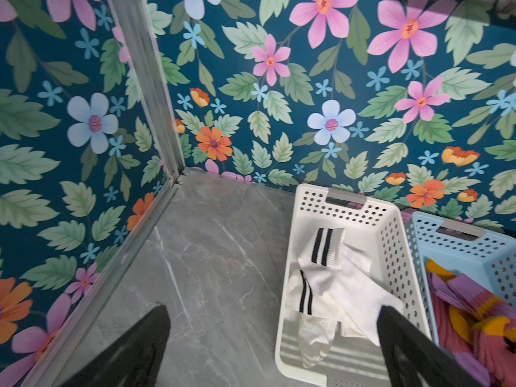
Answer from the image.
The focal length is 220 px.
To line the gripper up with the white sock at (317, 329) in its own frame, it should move 6 cm right and 23 cm down.
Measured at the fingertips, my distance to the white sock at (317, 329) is 27 cm.
